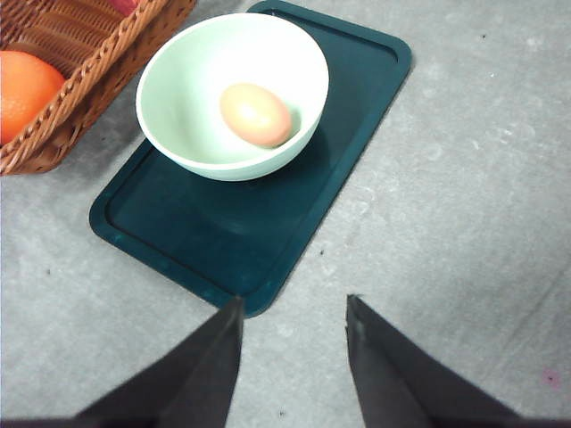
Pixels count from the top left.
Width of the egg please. 4.3 centimetres
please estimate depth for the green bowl 31.8 centimetres
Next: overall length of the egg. 6.1 centimetres
